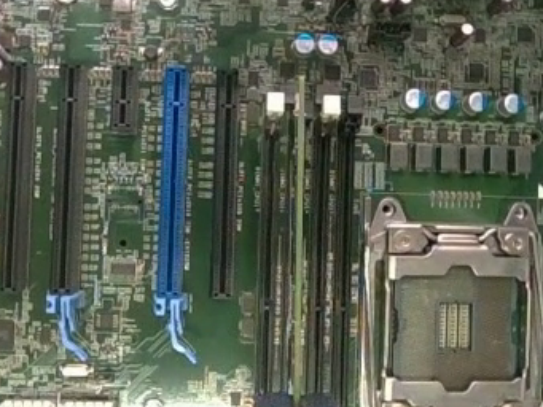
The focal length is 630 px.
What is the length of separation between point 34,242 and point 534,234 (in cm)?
20.3

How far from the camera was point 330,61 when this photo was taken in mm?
257

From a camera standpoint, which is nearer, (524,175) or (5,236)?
(5,236)

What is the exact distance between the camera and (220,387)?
0.832 ft

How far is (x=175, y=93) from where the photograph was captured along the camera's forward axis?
0.816 feet

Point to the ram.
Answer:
(301, 271)

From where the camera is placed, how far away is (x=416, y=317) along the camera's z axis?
0.843 feet

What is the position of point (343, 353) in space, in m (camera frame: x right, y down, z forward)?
(0.029, 0.060, 0.255)

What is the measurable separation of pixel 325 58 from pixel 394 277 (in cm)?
9.3

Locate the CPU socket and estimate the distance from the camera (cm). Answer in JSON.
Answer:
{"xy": [457, 325], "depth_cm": 25.9}

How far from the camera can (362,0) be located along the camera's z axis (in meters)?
0.258

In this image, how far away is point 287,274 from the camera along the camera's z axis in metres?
0.254

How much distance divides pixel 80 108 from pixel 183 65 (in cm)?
4.5

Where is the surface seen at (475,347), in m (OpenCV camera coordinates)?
(0.083, 0.059, 0.259)

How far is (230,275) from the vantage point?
252mm

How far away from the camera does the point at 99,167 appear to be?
0.823 feet

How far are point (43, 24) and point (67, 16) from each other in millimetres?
10

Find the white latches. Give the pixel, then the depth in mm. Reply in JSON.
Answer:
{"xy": [277, 104], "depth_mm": 237}
